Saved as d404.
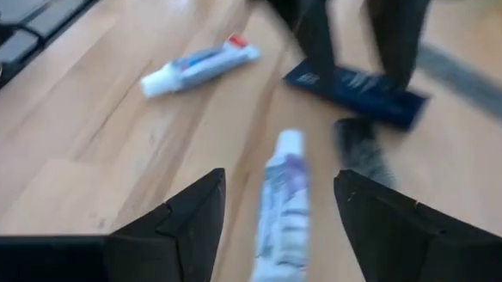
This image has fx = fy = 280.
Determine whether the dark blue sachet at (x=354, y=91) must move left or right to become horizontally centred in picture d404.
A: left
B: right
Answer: A: left
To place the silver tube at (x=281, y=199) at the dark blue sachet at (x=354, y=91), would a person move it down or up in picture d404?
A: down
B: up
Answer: B: up
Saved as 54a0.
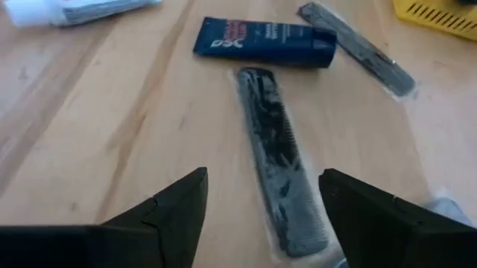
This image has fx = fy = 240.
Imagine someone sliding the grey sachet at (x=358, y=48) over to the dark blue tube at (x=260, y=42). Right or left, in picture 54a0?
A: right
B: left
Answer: B: left
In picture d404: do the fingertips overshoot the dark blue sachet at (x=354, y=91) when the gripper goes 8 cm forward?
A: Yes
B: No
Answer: B: No
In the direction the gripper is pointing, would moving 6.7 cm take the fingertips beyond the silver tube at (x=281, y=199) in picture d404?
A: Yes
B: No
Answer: A: Yes
